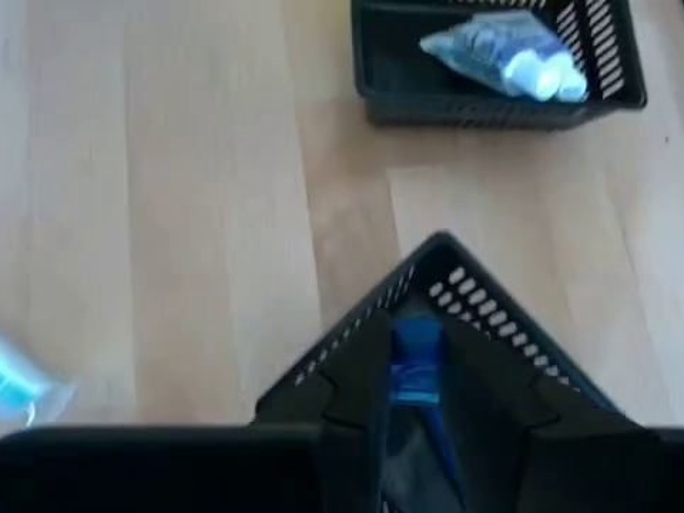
range to the slim blue stick at pixel (415, 349):
9.3 centimetres
straight-line distance the slim blue stick at pixel (415, 349) to the spot at (411, 203):
18.0 centimetres
real distance the spot at (683, 299) to the spot at (87, 173):
34.9 centimetres
